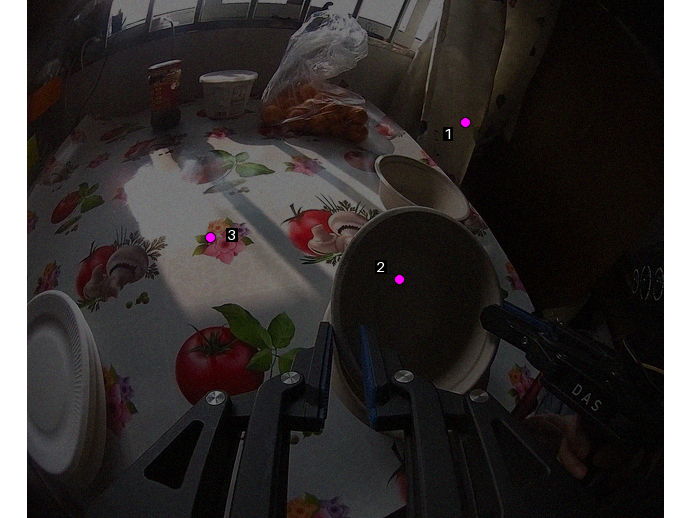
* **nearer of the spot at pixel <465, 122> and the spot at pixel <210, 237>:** The spot at pixel <210, 237>
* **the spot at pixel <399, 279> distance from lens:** 178 mm
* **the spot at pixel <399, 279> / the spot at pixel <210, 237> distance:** 178 mm
